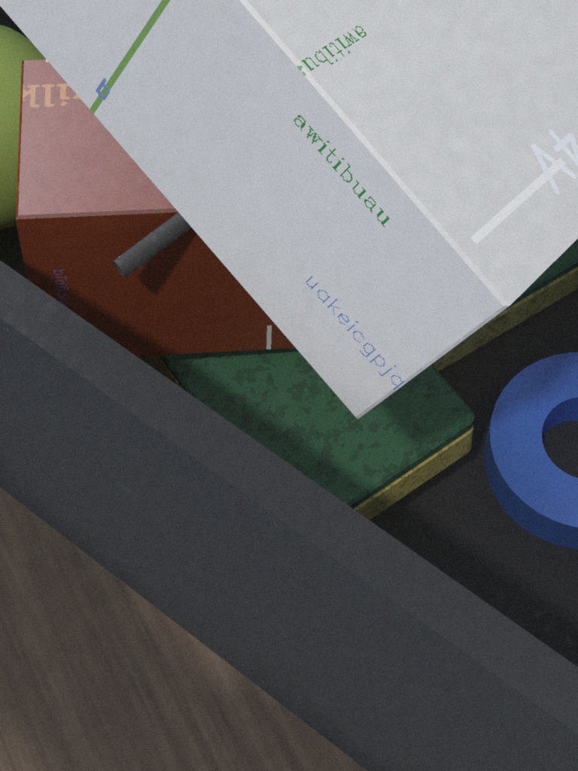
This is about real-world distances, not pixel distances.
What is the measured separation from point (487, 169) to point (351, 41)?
0.039 metres

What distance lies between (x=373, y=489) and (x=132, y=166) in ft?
0.411

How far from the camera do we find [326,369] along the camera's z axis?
1.049 feet

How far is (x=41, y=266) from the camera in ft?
1.337

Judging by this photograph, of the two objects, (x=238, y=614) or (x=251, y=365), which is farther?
(x=251, y=365)

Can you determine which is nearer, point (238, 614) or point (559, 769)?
point (559, 769)

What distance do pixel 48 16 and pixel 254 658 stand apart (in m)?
0.212

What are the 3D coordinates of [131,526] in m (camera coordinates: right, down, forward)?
(-0.047, 0.042, 0.410)

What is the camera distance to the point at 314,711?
0.434 m

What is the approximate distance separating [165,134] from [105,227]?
0.295 ft

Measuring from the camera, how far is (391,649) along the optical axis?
1.075ft

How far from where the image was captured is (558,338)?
52.0 cm

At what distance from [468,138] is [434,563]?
218 millimetres

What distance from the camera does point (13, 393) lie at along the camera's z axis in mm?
383

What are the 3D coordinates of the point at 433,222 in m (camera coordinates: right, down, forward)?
(0.029, -0.033, 0.278)

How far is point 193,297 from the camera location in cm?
42.5

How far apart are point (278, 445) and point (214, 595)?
0.200 feet

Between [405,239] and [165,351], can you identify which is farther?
[165,351]

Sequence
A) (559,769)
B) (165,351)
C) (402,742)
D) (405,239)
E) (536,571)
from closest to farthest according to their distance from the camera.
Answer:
1. (405,239)
2. (559,769)
3. (402,742)
4. (165,351)
5. (536,571)

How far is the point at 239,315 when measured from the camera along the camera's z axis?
0.434 meters

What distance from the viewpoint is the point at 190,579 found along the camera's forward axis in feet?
1.347

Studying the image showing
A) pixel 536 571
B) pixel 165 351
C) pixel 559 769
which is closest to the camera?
pixel 559 769

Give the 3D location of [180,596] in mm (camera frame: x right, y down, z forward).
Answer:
(-34, 67, 438)
